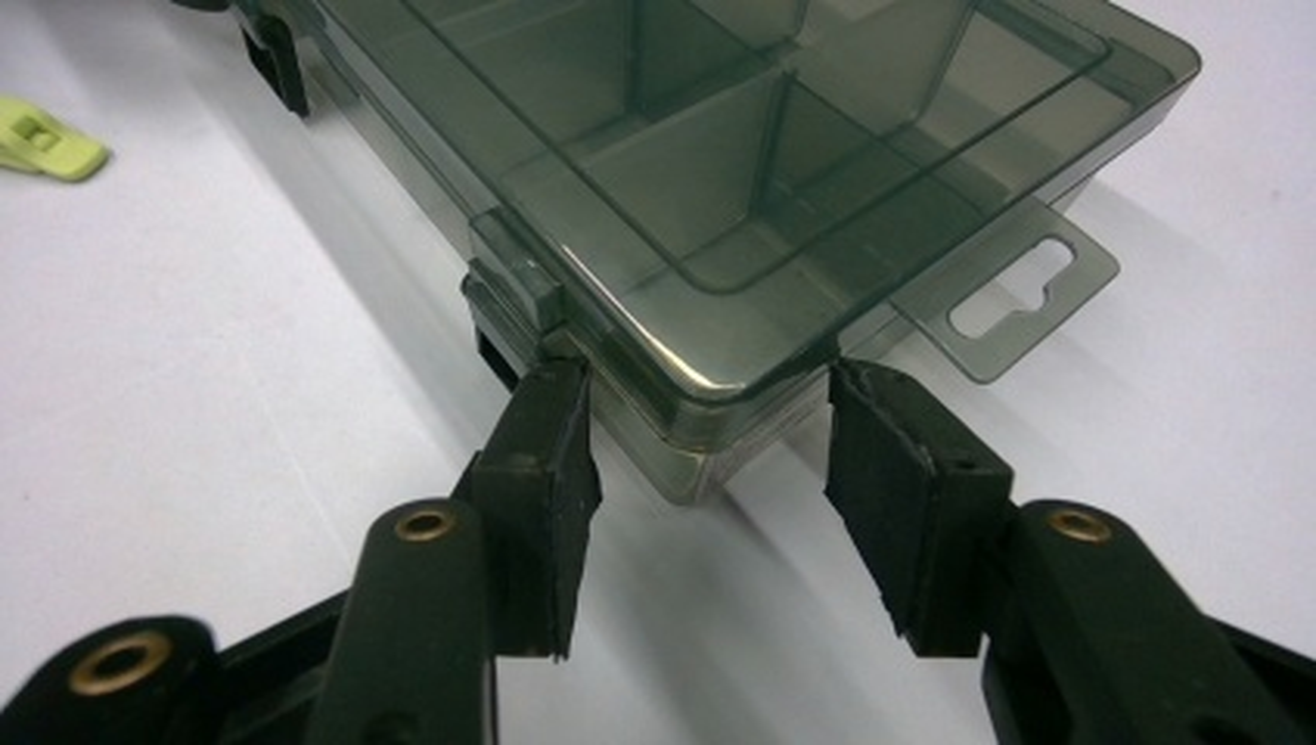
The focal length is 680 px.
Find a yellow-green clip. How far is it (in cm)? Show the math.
Location: (41, 141)
Opposite edges: (45, 174), (57, 119)
Size in pixels = sqrt((57 - 45)^2 + (174 - 119)^2) = 56 px
Physical size: about 1.4 cm
Depth = focal length * physical size / size in pixels = 680 * 1.4 / 56 = 17.0 cm
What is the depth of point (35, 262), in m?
0.15
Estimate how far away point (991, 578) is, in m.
0.07
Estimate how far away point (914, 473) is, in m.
0.07
